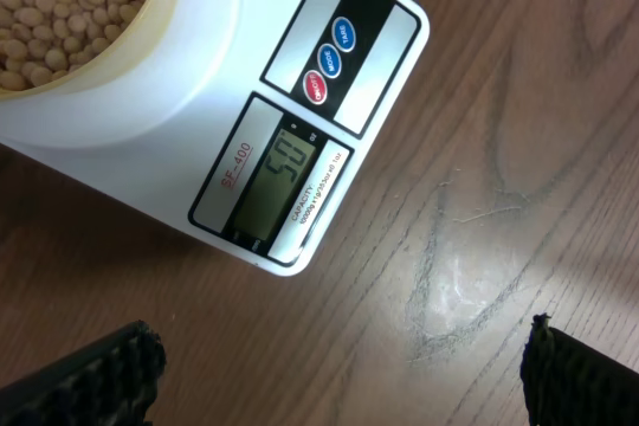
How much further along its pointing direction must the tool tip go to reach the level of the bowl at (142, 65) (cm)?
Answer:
Looks like 9.2 cm.
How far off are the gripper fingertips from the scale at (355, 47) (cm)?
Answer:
roughly 14.5 cm
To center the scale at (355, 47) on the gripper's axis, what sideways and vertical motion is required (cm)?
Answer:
You'd move 0.5 cm right and 6.3 cm up.
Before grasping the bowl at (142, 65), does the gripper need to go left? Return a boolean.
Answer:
True
